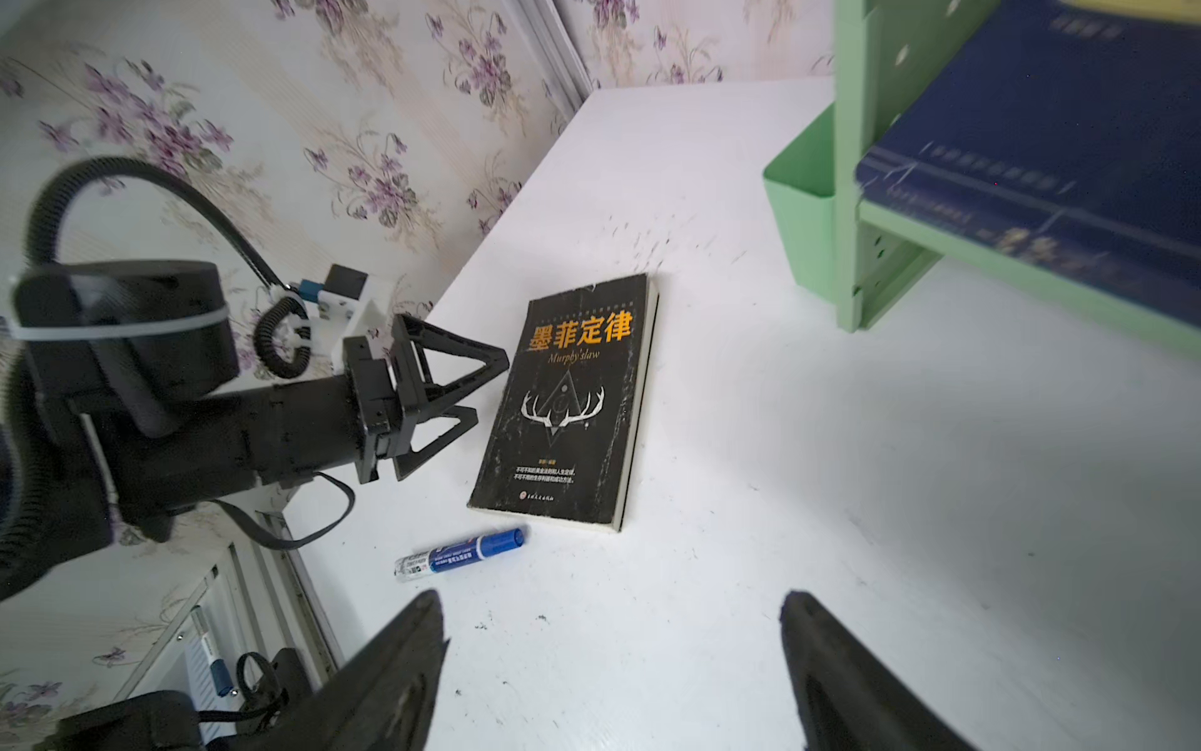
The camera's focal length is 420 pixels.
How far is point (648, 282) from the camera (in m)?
0.384
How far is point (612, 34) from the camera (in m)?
0.593
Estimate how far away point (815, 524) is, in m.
0.260
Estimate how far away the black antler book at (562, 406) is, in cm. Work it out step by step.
Physical span ≈ 20.7 cm
Edges: (544, 516), (582, 288)
Span in the image = √((582 - 544)² + (516 - 288)²) = 231 px
Depth = focal length · physical span / span in the image = 420 · 20.7 / 231 = 37.6 cm
